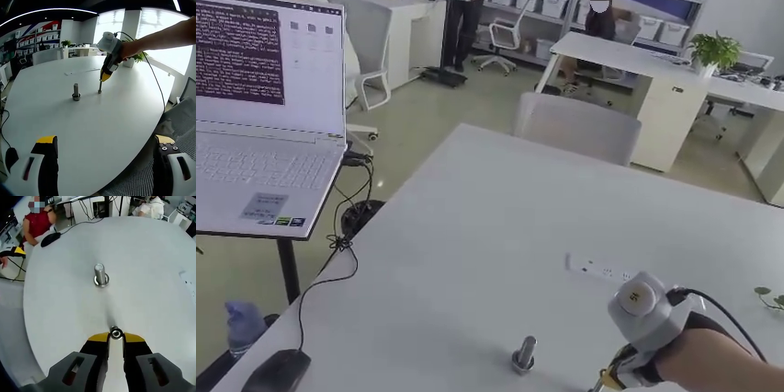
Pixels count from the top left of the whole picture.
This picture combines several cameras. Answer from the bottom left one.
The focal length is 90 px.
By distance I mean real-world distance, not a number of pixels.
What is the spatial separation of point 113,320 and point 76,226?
0.46 metres

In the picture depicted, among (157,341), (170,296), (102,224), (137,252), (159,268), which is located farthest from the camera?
(102,224)

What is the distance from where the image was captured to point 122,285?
210 mm

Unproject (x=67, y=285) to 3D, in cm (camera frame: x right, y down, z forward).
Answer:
(-8.5, -2.4, 23.0)

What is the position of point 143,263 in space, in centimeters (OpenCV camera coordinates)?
(13.2, -9.4, 22.4)

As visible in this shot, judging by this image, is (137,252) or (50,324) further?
(137,252)

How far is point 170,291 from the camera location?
0.19 m

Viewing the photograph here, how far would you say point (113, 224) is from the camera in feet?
1.02

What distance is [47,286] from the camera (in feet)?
0.79

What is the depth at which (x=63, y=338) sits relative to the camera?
0.19 metres

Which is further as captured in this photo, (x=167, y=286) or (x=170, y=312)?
(x=167, y=286)

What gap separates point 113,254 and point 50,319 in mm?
263

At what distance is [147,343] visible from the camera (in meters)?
0.16

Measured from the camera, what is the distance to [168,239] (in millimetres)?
260

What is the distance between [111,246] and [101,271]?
0.16m

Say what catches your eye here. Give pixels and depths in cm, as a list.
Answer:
- small washer (116, 332): 12.2 cm

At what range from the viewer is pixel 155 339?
0.16 m

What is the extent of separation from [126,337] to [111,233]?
0.35 m
